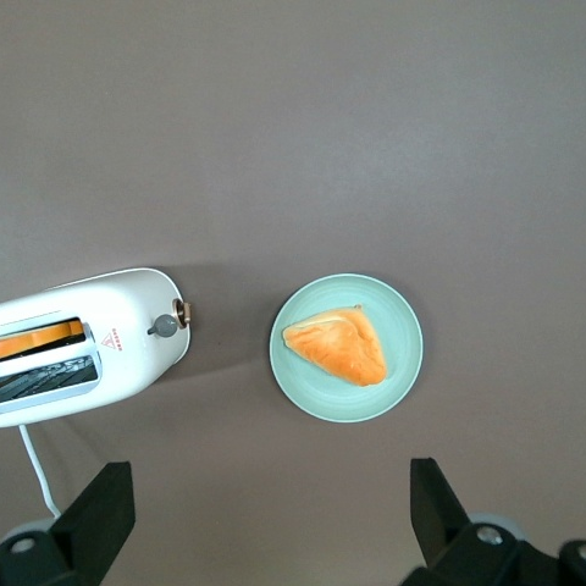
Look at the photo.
- Before the grasp: does the green plate fit within a 10 cm grip aperture? Answer yes or no.
- No.
- the depth at the cream-white toaster? No need to be exact.
- Looks like 48 cm.
- distance camera the toaster button
No need to be exact.
- The camera is 49 cm from the toaster button.
- Depth of the green plate from the viewer? No need to be exact.
- Depth: 63 cm.
